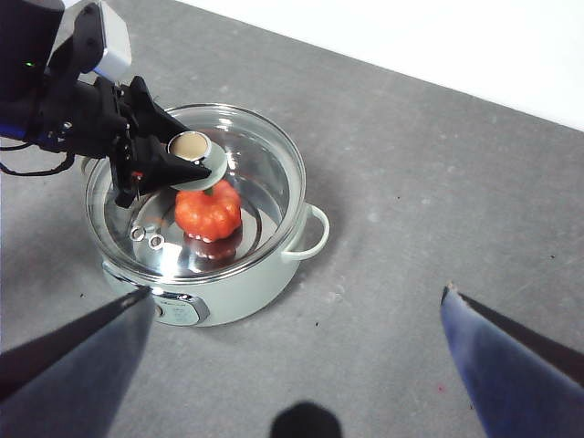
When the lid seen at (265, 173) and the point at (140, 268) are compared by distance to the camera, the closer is the point at (140, 268).
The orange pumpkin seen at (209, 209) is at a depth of 0.473 meters.
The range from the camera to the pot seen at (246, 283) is 0.425 meters.
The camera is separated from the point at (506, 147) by 0.701 meters.
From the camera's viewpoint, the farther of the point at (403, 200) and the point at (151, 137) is the point at (403, 200).
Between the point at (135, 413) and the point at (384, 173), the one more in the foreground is the point at (135, 413).
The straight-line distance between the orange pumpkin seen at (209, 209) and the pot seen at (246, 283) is 0.104 meters.
